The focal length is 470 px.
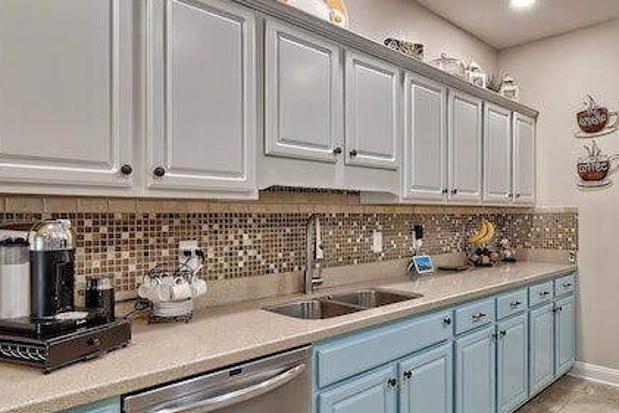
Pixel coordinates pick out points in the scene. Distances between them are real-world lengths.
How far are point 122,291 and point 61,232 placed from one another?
0.51 metres

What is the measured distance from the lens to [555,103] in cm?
375

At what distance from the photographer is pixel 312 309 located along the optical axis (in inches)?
92.7

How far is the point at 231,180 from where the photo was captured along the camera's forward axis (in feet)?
6.02

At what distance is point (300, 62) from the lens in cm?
208

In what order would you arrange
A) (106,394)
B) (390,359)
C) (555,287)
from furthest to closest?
1. (555,287)
2. (390,359)
3. (106,394)

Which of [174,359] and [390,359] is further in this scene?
[390,359]

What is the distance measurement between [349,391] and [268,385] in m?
0.43

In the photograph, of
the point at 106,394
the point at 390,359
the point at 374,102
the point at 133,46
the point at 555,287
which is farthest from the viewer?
the point at 555,287

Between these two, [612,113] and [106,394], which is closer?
[106,394]

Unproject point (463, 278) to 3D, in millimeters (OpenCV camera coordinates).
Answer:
(988, 458, 2926)

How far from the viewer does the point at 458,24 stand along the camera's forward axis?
3590 millimetres

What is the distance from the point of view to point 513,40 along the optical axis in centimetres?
388

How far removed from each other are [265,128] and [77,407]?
1.18 meters

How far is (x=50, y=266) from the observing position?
1424mm

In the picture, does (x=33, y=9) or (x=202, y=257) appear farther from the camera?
(x=202, y=257)

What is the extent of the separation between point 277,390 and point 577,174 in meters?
3.19

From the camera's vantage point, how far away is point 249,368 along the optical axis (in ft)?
4.93

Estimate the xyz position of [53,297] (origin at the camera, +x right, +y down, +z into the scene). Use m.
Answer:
(-0.73, 0.26, 1.42)

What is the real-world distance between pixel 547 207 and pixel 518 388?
5.37ft

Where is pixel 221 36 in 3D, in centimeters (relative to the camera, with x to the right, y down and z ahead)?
(-33, -65, 179)

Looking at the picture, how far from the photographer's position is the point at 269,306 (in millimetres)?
2159

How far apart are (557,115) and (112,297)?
3.60m
